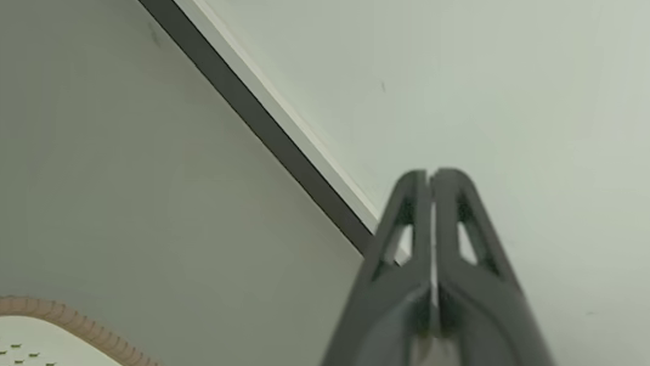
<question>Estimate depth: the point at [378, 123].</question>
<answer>approximately 29.9 inches</answer>
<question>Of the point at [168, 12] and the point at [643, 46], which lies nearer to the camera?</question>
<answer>the point at [643, 46]</answer>
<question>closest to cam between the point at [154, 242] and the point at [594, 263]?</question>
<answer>the point at [154, 242]</answer>
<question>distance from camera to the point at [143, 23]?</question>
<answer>approximately 28.9 inches</answer>
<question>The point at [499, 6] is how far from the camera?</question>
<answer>approximately 24.2 inches</answer>
